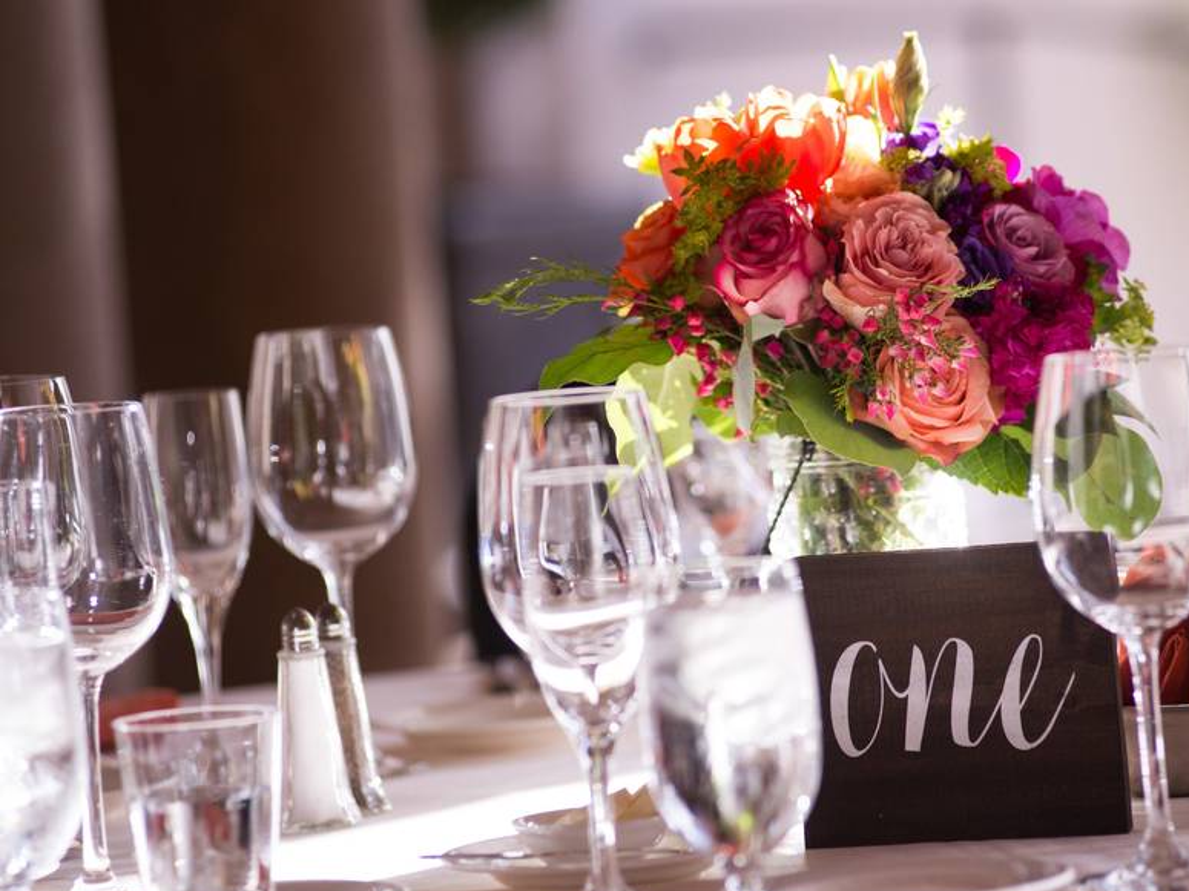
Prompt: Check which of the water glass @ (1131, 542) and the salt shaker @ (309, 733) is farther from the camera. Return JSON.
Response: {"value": "salt shaker"}

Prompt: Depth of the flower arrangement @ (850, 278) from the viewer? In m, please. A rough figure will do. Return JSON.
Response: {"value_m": 1.32}

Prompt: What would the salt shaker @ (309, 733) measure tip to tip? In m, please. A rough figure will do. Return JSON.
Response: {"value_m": 0.11}

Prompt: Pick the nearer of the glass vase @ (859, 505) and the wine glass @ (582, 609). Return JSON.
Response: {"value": "wine glass"}

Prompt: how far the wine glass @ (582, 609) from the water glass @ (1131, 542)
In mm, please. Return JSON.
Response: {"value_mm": 216}

